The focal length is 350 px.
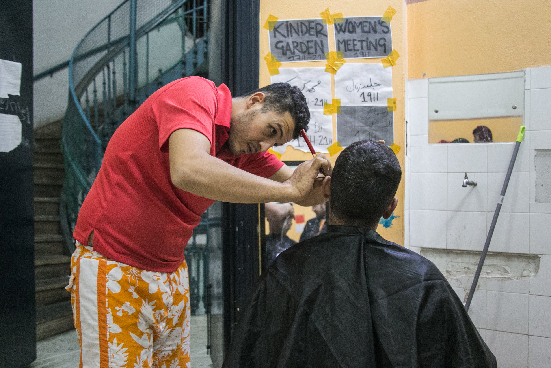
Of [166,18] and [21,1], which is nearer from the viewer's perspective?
[21,1]

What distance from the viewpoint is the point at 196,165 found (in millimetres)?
864

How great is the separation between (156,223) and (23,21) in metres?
2.00

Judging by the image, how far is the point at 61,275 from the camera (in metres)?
3.34

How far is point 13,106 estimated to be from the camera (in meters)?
2.10

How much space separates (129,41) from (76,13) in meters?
1.32

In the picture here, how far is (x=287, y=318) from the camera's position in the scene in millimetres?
1007

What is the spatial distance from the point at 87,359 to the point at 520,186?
2.24 metres

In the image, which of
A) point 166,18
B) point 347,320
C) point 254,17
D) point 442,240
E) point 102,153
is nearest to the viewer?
point 347,320

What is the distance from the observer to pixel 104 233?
1062mm

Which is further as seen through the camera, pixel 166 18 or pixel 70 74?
pixel 166 18

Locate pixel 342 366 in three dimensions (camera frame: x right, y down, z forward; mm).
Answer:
(171, 464, 899)

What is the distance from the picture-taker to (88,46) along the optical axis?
4422 millimetres

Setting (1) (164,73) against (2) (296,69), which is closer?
(2) (296,69)

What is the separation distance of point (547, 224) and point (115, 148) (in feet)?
7.28

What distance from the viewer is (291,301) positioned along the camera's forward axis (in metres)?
1.01

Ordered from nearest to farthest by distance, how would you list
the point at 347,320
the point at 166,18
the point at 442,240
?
the point at 347,320 < the point at 442,240 < the point at 166,18

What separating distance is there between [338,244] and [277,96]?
0.51 m

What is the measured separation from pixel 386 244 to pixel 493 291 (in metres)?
1.50

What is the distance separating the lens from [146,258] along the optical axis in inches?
43.4

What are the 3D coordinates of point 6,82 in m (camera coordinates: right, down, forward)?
(-1.56, -0.59, 2.05)

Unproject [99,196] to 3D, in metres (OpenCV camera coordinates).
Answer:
(-0.54, 0.04, 1.09)

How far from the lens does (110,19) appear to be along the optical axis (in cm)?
456
